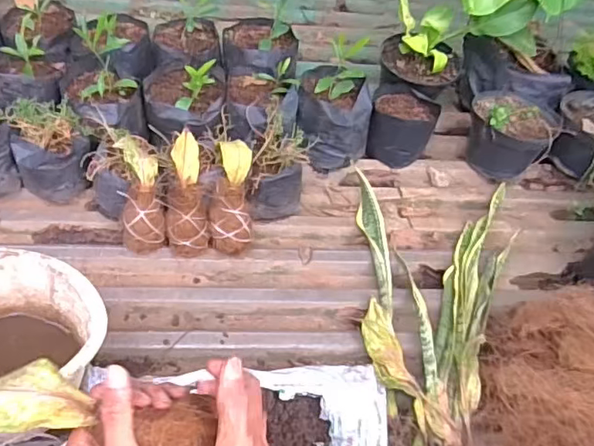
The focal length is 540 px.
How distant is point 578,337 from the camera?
73.9cm

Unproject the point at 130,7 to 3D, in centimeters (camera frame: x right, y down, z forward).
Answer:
(-44.8, -57.6, 142.0)

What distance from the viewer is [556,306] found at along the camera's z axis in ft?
2.554

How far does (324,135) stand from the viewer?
1059 millimetres

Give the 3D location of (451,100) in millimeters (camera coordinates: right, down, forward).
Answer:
(371, -296, 1349)

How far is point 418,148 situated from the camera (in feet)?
3.639

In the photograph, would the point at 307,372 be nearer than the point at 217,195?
Yes

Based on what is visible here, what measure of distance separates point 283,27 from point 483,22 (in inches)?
15.57

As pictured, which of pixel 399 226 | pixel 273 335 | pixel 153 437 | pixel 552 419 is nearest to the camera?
pixel 153 437

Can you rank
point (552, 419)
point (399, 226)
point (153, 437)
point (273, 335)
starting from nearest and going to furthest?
1. point (153, 437)
2. point (552, 419)
3. point (273, 335)
4. point (399, 226)

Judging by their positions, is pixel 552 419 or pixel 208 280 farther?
pixel 208 280

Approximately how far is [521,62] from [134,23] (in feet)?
2.752

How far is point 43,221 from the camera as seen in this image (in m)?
0.948

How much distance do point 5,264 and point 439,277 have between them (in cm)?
68.6

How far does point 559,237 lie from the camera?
1.073m

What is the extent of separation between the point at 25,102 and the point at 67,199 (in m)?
0.187

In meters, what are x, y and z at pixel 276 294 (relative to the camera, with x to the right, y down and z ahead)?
(-0.035, 0.117, 0.898)

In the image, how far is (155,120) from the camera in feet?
3.243

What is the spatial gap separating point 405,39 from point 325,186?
1.148 ft

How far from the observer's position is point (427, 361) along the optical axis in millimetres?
827

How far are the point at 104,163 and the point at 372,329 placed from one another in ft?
1.723

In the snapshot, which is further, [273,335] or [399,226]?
[399,226]

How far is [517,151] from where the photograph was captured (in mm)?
1079
